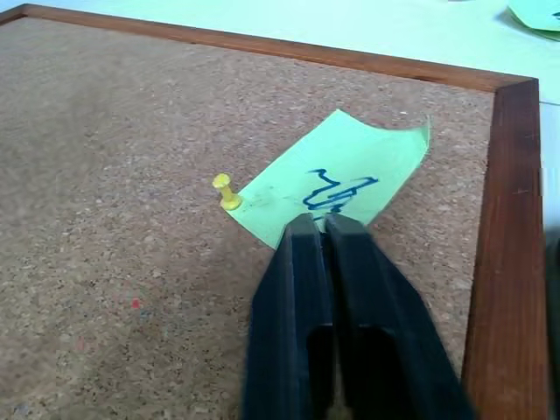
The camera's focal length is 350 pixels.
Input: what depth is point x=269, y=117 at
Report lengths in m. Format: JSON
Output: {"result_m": 0.170}
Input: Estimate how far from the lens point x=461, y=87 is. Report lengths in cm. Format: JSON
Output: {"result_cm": 18.1}
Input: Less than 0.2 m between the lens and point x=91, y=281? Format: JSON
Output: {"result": true}
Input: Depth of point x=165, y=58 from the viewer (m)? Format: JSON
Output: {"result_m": 0.223}
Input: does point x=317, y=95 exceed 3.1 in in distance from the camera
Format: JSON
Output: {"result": true}
